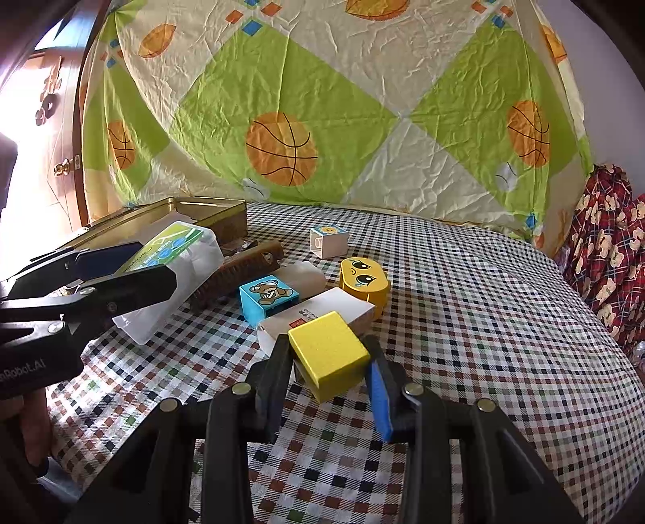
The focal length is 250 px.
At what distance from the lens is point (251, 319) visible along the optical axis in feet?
0.606

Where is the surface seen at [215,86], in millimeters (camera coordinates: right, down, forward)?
(-242, -418, 382)

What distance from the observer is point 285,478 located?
0.091 m

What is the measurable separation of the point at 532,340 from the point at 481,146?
0.405 m

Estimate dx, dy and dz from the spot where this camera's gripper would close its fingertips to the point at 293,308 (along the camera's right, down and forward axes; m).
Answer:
(-0.024, -0.015, 0.044)

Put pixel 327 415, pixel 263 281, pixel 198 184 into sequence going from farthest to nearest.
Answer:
pixel 198 184 → pixel 263 281 → pixel 327 415

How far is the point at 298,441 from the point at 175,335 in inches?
5.03

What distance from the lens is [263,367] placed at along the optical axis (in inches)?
3.68

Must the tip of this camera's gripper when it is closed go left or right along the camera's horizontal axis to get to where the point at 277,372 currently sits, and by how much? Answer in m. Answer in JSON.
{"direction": "left", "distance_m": 0.019}

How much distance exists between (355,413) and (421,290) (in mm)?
166

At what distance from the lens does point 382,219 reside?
0.475m

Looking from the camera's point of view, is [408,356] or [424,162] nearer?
[408,356]

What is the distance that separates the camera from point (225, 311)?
0.204m

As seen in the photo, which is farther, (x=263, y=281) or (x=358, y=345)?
(x=263, y=281)

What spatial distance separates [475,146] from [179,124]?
0.664 m

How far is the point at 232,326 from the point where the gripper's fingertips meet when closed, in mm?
96

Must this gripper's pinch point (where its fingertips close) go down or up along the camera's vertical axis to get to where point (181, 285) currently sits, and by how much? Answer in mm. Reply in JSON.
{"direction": "up", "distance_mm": 32}

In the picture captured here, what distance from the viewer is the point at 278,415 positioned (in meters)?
0.076

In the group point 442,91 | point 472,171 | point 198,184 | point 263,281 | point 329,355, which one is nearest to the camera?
point 329,355

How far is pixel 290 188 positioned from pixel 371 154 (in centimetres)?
18.1

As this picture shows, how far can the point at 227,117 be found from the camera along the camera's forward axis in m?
0.421

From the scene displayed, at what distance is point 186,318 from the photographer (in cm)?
18.9

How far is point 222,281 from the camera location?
202 mm

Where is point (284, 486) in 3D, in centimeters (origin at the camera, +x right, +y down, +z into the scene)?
(-2.0, 10.1, 8.7)

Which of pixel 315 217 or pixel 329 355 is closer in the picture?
pixel 329 355

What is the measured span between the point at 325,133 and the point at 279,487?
510 mm

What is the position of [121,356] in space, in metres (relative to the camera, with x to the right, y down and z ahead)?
(-0.160, 0.062, 0.137)
